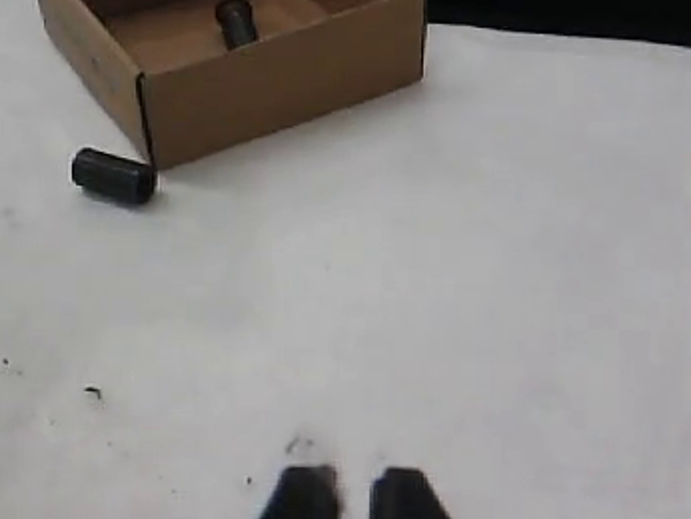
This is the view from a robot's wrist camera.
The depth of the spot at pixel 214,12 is 0.543 meters.
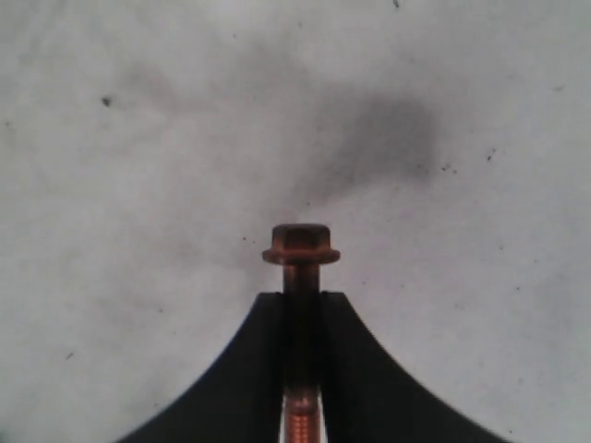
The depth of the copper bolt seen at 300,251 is 0.105 meters.
